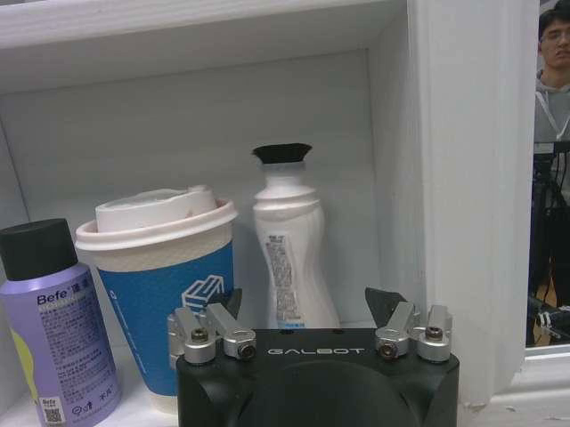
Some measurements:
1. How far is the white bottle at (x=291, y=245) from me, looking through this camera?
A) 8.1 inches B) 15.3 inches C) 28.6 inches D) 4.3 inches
A
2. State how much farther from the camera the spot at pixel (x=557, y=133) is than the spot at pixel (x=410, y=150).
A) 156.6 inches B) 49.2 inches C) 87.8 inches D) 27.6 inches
B
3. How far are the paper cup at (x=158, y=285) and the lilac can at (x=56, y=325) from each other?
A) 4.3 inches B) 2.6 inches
B
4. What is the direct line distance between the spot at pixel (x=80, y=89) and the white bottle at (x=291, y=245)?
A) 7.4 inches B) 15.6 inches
A
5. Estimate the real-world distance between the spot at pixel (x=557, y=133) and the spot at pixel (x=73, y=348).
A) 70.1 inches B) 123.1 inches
A
